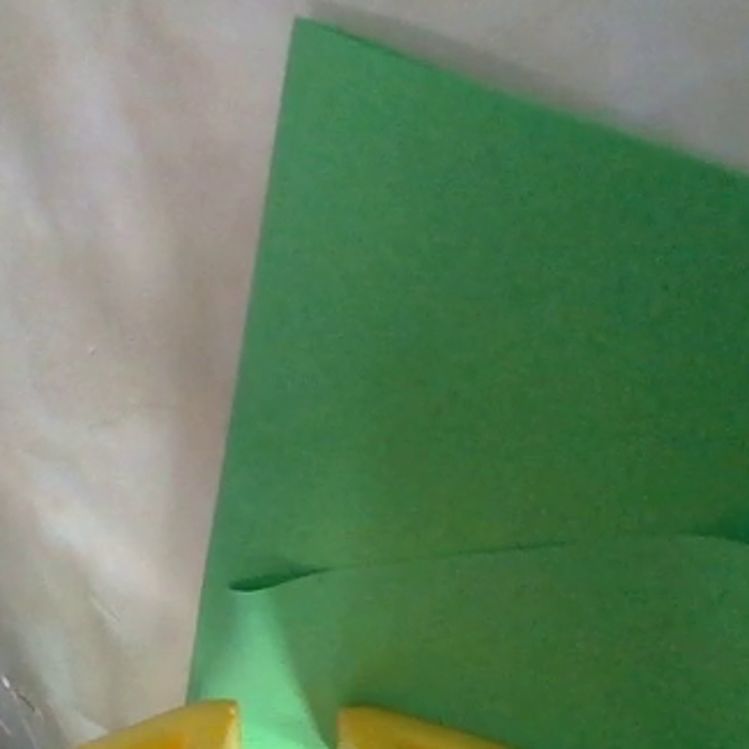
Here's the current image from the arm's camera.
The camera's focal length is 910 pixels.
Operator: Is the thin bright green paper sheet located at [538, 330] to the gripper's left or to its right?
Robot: Right
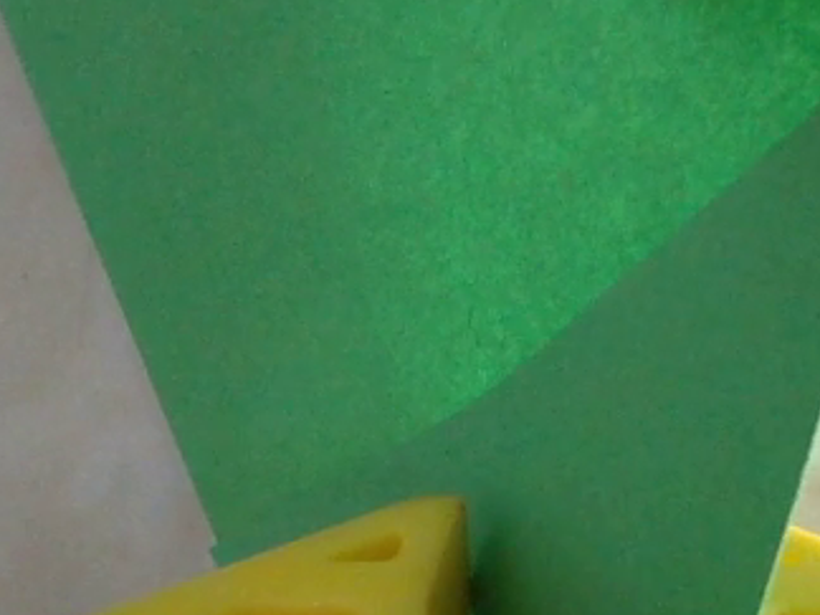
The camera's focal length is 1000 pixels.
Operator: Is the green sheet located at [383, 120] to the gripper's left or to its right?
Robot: Left
